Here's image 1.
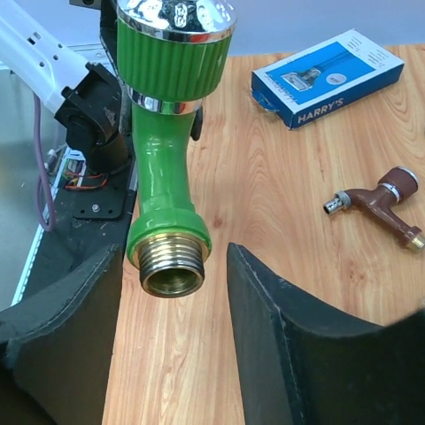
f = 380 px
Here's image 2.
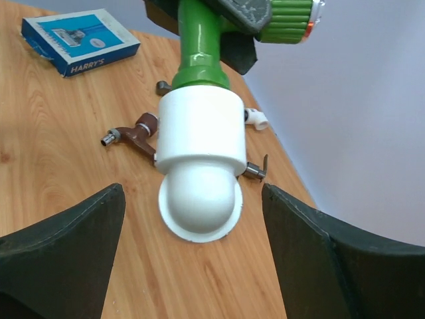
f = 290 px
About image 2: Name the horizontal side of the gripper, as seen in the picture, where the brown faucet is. left
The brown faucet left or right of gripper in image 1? right
